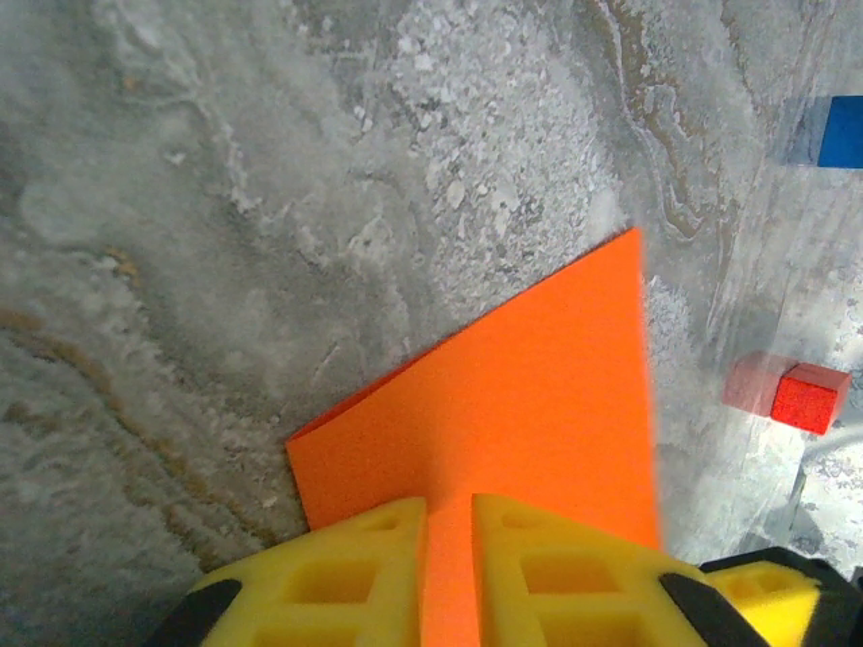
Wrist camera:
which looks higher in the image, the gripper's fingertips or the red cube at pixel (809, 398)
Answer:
the red cube at pixel (809, 398)
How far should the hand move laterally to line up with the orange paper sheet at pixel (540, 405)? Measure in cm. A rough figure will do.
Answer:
right by 2 centimeters
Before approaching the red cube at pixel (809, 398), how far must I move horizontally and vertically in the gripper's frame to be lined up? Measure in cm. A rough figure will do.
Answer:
right by 22 centimeters, then down by 11 centimeters
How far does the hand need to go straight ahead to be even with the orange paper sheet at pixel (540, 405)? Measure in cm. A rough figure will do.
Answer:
3 centimeters
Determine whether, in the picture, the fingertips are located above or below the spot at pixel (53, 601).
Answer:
above
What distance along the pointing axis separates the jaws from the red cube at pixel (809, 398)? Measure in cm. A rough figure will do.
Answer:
20 centimeters
